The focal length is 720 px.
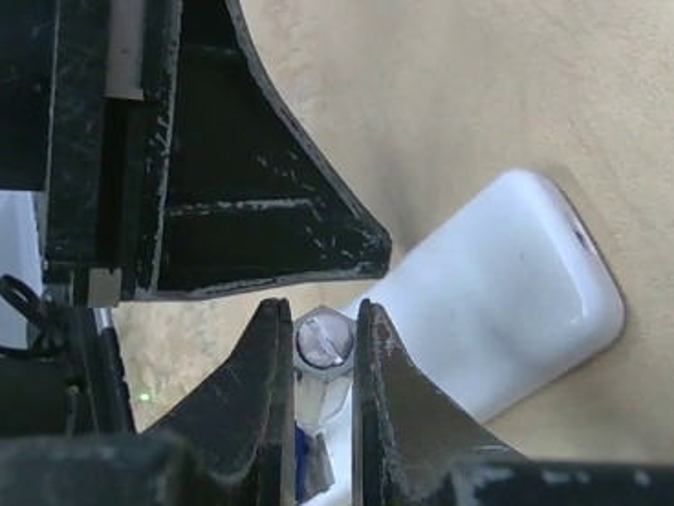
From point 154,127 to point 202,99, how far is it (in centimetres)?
1.9

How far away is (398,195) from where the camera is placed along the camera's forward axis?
0.831 feet

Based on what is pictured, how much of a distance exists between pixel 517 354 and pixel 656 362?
1.31 inches

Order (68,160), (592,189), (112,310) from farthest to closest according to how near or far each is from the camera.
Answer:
(112,310) → (592,189) → (68,160)

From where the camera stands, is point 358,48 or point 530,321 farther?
point 358,48

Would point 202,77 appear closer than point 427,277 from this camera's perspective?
Yes

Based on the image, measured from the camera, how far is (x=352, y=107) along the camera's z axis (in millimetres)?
282

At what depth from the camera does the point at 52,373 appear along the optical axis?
1.237 ft

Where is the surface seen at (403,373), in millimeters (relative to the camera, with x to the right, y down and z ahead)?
(9, 17, 103)

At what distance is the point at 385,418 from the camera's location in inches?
3.42

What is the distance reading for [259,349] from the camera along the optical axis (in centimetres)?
11.3

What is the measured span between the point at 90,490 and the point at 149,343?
1.127ft

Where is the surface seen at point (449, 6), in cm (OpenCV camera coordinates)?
(4.0, -8.7, 25.2)

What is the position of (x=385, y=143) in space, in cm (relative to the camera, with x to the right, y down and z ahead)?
(1.8, -4.0, 26.4)

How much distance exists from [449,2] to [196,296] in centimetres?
14.3

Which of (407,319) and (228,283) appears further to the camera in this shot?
(407,319)

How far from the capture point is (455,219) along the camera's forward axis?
0.211 metres

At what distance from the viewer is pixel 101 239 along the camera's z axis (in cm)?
16.1

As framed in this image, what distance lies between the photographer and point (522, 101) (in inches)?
8.66

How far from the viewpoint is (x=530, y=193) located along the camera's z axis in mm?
195

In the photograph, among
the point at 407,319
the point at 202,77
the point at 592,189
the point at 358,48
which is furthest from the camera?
the point at 358,48

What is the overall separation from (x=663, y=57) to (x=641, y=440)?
0.098m

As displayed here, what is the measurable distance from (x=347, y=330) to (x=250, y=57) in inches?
3.00
